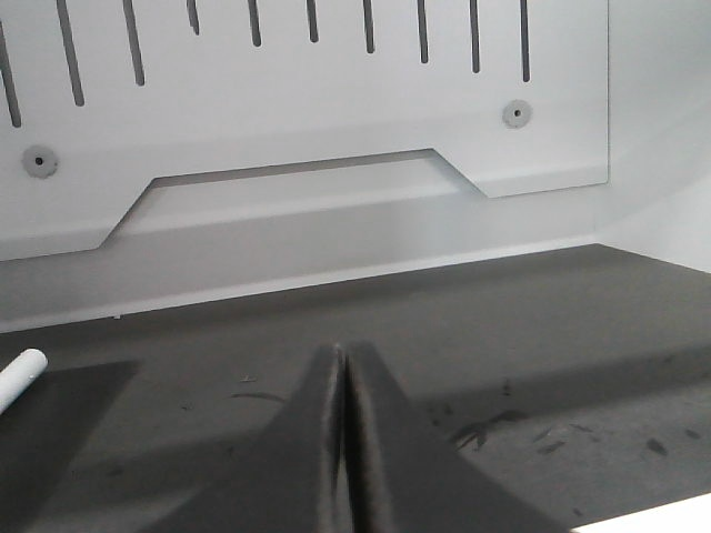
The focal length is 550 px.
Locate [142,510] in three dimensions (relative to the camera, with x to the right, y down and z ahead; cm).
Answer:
(-16.3, 22.0, 45.4)

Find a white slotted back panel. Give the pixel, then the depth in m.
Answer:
[278, 89], 0.952 m

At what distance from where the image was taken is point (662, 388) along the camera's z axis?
55.3 centimetres

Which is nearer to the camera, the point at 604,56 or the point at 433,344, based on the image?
the point at 433,344

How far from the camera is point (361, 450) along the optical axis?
0.09 meters

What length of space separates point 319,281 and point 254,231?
15.7 cm

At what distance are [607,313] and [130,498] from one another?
0.63m

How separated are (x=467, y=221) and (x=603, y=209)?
0.29 meters

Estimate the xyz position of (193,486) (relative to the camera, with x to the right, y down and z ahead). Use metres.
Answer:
(-0.127, 0.212, 0.478)

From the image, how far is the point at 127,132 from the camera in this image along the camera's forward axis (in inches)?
36.24

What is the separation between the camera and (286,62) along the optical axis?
3.103 feet

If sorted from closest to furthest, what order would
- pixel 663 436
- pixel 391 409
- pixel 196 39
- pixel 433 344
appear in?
pixel 391 409, pixel 663 436, pixel 433 344, pixel 196 39

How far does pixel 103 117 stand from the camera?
909mm

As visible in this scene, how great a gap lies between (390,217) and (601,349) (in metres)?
0.49

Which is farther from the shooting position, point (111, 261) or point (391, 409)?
point (111, 261)

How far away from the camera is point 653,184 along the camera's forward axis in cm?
101.6

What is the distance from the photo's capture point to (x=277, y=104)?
957 mm

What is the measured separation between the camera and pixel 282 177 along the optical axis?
100.5 cm
